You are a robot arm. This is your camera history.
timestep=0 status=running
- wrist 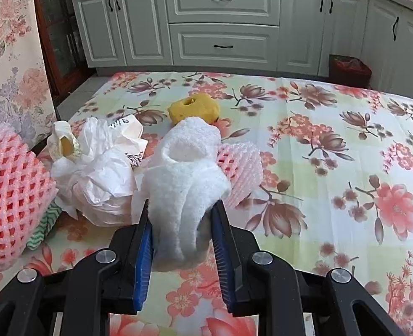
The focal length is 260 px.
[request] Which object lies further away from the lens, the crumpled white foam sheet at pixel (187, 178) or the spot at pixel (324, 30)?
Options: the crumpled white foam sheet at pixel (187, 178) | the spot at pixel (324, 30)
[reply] the spot at pixel (324, 30)
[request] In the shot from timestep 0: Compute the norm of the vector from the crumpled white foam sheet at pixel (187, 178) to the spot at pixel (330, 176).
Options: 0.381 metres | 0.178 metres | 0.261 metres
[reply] 0.261 metres
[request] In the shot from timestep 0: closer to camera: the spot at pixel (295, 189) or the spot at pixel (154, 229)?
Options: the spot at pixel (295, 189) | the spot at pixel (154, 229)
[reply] the spot at pixel (154, 229)
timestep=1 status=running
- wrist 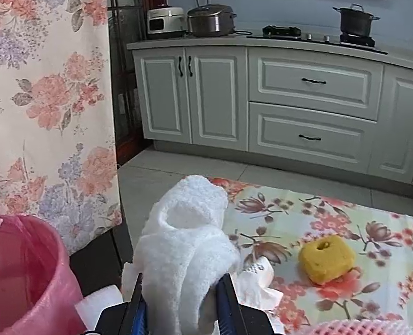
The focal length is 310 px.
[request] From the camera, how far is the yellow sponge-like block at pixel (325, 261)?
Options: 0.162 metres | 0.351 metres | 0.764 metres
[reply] 0.351 metres
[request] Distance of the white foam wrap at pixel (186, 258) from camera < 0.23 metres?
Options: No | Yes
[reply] Yes
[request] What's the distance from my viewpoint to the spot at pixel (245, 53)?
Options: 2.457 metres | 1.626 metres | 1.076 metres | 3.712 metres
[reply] 1.626 metres
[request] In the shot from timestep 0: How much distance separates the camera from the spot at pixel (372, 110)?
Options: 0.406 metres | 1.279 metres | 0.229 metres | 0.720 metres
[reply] 0.406 metres
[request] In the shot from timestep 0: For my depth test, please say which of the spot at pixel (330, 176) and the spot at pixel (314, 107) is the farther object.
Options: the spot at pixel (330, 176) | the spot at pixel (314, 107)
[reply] the spot at pixel (314, 107)
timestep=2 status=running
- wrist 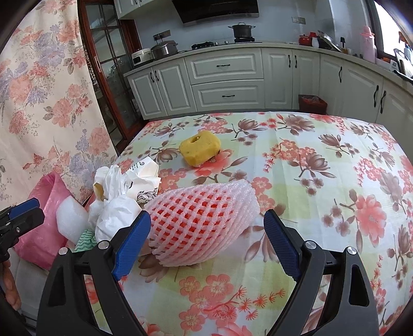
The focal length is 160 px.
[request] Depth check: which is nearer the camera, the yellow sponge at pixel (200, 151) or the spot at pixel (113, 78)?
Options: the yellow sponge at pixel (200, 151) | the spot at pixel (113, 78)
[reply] the yellow sponge at pixel (200, 151)
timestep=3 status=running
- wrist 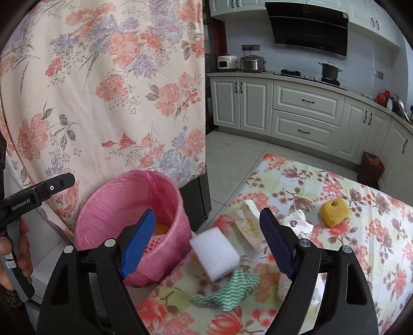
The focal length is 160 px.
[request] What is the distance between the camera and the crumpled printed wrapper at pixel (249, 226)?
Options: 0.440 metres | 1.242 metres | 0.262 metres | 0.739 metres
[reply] 0.262 metres
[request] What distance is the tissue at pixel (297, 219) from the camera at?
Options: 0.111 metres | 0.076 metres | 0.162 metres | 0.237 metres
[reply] 0.237 metres
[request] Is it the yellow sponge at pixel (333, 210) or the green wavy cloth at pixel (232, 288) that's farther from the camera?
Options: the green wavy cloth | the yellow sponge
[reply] the yellow sponge
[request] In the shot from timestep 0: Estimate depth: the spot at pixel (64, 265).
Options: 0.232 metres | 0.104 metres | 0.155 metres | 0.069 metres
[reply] 0.232 metres
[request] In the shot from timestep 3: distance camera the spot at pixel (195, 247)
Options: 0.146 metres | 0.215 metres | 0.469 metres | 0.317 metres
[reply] 0.215 metres
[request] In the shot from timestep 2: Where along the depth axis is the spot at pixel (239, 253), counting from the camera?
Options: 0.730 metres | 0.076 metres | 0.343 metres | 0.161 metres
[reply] 0.161 metres
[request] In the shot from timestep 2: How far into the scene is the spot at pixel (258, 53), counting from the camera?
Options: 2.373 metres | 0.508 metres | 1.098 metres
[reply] 1.098 metres
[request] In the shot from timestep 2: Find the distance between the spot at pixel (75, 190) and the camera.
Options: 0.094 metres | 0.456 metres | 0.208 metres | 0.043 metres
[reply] 0.456 metres
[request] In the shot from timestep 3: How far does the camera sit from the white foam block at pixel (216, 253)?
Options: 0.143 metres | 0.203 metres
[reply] 0.203 metres
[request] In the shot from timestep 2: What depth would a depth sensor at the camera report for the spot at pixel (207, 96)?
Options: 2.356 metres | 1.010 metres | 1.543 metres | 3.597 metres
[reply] 1.543 metres
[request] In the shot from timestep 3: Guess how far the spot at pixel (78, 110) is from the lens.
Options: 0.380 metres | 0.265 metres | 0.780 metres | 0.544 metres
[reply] 0.265 metres
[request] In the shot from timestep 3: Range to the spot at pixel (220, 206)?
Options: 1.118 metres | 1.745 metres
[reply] 1.118 metres
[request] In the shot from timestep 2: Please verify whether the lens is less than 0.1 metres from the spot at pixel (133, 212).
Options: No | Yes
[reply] No
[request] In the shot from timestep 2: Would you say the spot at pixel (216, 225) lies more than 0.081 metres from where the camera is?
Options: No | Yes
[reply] Yes
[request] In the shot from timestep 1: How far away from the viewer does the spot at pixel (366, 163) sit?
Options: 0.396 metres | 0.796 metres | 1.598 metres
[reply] 1.598 metres
